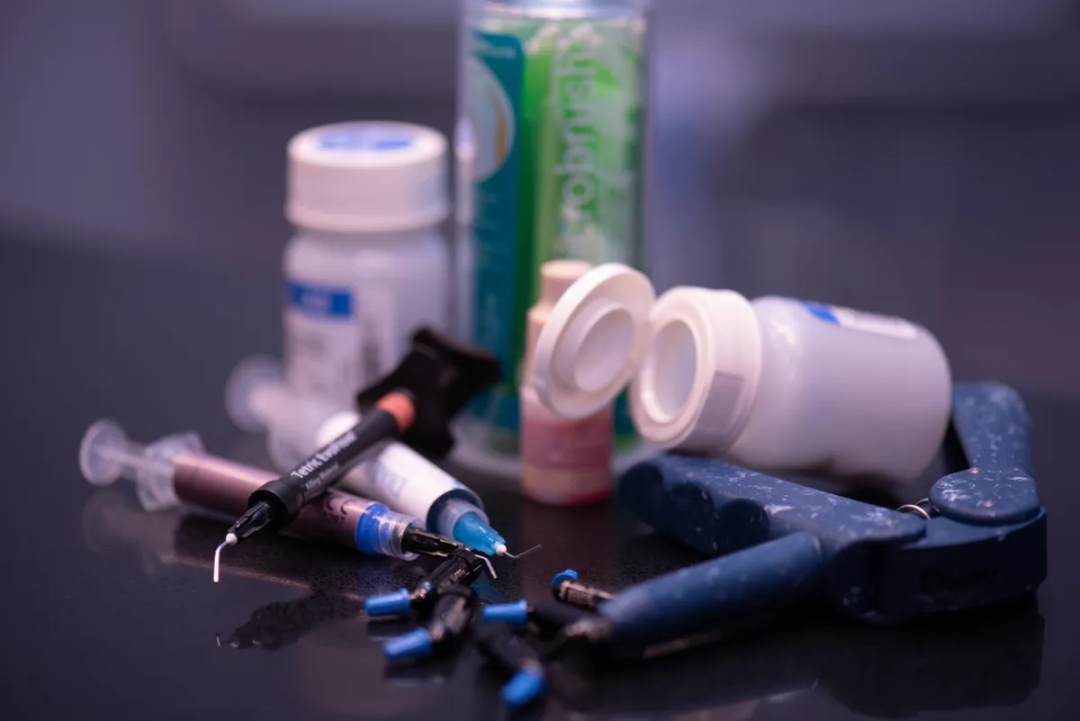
<question>I'd like to know the distance between the pill bottle at (750, 377) and the blue plastic dental gun at (839, 536). (Unit: centimeters) Digits only.</question>
<answer>5.3</answer>
<question>Measure the width of the white bottle cap at (654, 356) from the image. (Unit: centimeters) Digits only.</question>
<answer>3.6</answer>
<question>What's the minimum gripper opening that fits around the pink plastic bottle at (552, 435) (centimeters)? Digits only.</question>
<answer>2.3</answer>
<question>open gripper how much for the pill bottle at (750, 377) (centimeters)? Digits only.</question>
<answer>4.0</answer>
<question>What's the span of the pink plastic bottle at (552, 435) along its longest direction (centimeters)? Digits only.</question>
<answer>6.2</answer>
